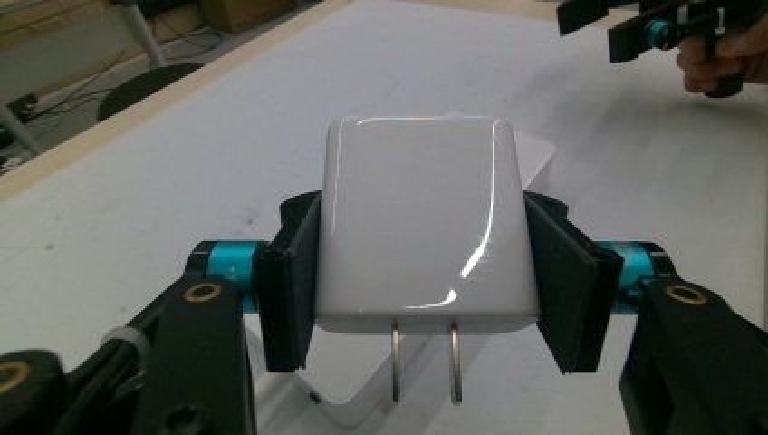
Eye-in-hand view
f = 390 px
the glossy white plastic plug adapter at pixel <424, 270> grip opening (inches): 1.9
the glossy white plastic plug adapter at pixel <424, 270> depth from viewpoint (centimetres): 8.9
